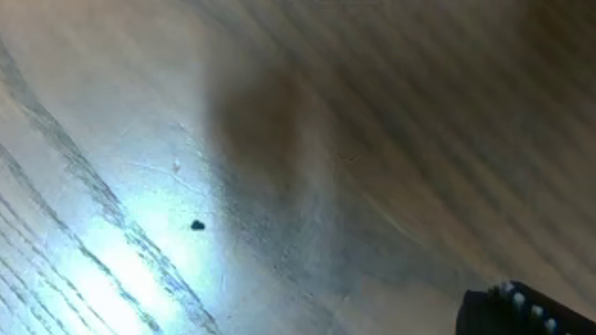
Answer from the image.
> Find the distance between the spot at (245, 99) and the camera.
19.2 centimeters
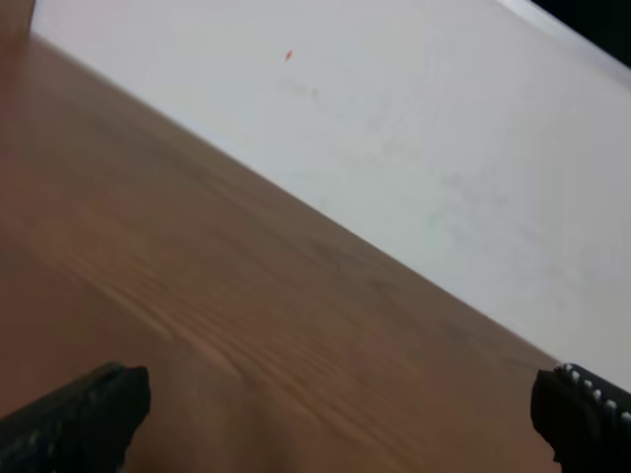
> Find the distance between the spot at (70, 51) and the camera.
61.7 centimeters
